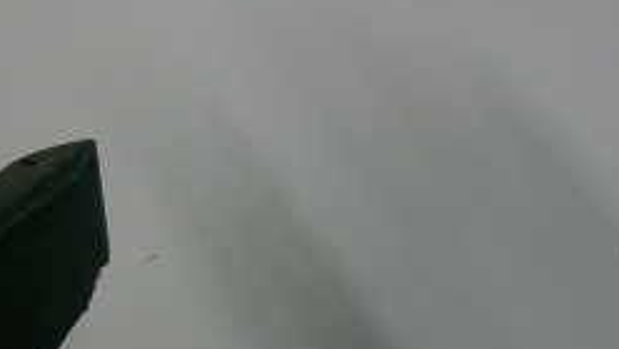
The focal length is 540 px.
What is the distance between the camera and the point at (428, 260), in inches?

7 inches.

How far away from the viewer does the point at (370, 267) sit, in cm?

Depth: 18 centimetres.

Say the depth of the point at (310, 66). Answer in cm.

Maybe 20 centimetres.

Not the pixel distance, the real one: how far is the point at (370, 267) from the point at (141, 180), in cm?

8 centimetres or so.

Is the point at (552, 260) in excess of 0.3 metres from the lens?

No.

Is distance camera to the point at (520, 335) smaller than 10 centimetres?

No.

